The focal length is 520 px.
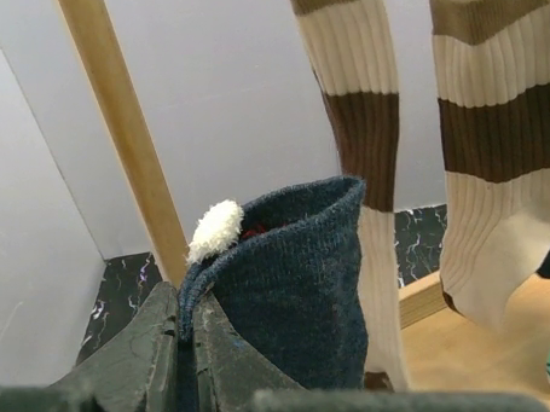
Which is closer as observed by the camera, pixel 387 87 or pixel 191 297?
pixel 191 297

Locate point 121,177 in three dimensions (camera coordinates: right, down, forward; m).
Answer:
(-0.233, -0.044, 0.771)

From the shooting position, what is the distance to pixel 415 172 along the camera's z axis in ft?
2.593

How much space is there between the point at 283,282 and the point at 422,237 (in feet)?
2.129

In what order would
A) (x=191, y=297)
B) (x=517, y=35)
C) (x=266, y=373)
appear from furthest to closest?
(x=517, y=35) → (x=191, y=297) → (x=266, y=373)

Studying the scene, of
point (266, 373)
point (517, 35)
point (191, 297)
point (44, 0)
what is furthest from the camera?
point (44, 0)

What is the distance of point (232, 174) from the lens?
2.557ft

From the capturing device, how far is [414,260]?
2.370 ft

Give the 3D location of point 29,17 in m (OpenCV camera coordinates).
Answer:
(-0.313, -0.242, 0.639)

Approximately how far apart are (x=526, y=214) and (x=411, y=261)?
33.7 cm

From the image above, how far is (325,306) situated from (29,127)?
26.29 inches

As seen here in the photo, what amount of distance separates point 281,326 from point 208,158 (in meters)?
0.637

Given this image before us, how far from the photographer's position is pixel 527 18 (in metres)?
0.301

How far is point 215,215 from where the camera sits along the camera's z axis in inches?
5.52

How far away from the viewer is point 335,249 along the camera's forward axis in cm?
14.3

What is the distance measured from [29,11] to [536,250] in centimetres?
61.5

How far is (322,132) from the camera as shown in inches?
29.66

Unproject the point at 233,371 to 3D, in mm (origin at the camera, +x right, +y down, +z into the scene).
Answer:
(-7, 26, 82)

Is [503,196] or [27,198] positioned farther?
[27,198]

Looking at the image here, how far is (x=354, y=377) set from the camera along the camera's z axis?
166mm

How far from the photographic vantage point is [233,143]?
75.4 cm

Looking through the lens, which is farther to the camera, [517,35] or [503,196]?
[503,196]
